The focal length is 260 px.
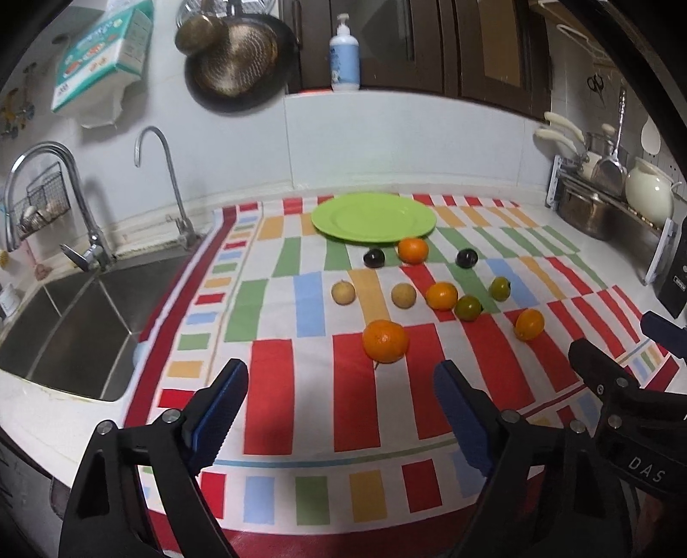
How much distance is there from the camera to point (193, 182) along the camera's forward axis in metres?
0.482

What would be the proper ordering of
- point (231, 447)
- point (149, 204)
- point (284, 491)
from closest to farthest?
point (284, 491) < point (231, 447) < point (149, 204)

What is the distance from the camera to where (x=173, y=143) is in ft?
1.367

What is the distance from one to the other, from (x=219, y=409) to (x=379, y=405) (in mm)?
145

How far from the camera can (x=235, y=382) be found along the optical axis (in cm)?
9.4

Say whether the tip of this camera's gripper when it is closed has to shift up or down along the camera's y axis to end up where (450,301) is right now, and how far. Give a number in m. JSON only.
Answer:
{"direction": "up", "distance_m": 0.024}

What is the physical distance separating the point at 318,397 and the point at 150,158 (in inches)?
23.80

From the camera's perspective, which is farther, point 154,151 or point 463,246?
point 154,151

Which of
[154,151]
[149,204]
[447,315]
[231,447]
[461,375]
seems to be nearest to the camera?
[461,375]

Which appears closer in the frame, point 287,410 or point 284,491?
point 284,491

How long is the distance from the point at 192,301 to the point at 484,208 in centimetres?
60.7

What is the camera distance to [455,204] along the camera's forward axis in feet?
1.760

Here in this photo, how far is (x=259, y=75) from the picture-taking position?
0.339 meters

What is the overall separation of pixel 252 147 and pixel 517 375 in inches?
22.60

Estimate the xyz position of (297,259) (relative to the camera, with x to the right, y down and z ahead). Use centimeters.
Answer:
(-6.1, -4.5, 37.1)

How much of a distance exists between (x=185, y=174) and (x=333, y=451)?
0.587 m

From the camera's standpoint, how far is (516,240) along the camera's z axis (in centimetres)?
40.2

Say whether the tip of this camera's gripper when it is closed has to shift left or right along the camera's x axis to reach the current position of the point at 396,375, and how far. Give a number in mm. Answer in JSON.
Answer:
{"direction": "right", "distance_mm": 49}

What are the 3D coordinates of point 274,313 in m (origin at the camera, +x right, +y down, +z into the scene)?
(-0.073, 0.024, 0.285)

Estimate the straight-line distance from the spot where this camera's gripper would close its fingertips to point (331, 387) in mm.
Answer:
91

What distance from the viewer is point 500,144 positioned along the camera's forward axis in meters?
0.491

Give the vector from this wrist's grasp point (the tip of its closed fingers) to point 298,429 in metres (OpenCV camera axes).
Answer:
(-0.032, 0.070, 0.050)

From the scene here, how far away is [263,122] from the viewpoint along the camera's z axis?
0.432 m

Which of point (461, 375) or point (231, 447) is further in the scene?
point (231, 447)

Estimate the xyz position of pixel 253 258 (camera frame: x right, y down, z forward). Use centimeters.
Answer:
(-13.3, -5.0, 38.3)

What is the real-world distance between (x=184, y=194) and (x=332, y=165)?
341 mm

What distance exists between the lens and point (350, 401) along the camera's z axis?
0.649ft
